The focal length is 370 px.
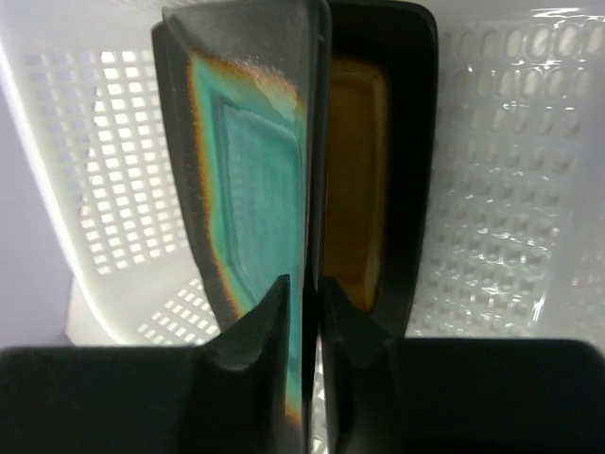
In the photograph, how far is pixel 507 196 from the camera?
17.8 centimetres

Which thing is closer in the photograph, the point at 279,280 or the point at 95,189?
the point at 279,280

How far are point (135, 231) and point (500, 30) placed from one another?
0.896 ft

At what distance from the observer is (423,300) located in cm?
22.8

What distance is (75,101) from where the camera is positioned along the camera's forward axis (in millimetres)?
240

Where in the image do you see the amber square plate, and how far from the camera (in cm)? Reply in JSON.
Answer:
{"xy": [354, 189], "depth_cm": 21.2}

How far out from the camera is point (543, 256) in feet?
0.58

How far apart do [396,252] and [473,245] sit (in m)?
0.04

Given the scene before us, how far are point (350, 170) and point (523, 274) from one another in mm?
105

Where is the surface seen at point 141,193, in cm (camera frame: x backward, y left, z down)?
(-28.5, 12.8, -2.8)

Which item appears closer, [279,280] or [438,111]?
[279,280]

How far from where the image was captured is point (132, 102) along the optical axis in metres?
0.26

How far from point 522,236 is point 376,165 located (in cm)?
8.0

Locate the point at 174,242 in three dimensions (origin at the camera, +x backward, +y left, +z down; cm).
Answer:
(-32.4, 11.6, 1.1)

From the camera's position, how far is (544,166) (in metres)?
0.17

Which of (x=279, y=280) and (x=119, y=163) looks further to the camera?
(x=119, y=163)

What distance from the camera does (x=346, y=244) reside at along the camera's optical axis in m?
0.23

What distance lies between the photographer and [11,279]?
50.0 centimetres
